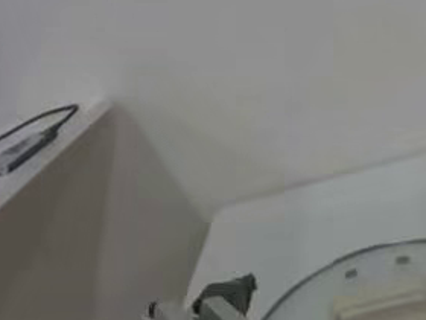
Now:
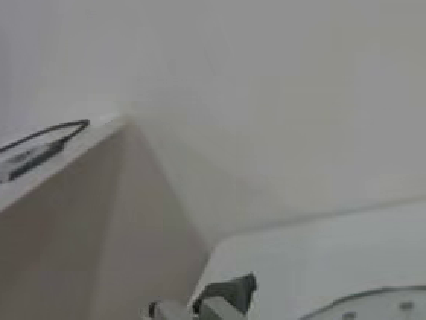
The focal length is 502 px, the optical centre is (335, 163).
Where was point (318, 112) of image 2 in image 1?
[304, 78]
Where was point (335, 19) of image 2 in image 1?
out of view
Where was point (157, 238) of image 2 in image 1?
[156, 214]
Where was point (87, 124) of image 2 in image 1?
[76, 108]
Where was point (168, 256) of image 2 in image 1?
[168, 231]
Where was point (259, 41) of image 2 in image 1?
[239, 13]
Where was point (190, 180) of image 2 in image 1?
[183, 155]
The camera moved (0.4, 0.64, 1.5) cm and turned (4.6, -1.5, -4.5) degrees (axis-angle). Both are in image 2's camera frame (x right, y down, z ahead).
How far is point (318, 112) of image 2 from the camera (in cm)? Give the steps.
Same point in image 1: (304, 78)
Lens distortion: small
With the camera's turn undone = (304, 78) rotated by (-4.6, 1.5, 4.5) degrees = (323, 117)
Shift in x = 323 − 318 = 5 px, too small to triangulate
Depth ≈ 64.5 cm
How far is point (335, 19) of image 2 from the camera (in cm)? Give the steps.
Same point in image 1: out of view, so can't triangulate
Depth ≈ 60.3 cm
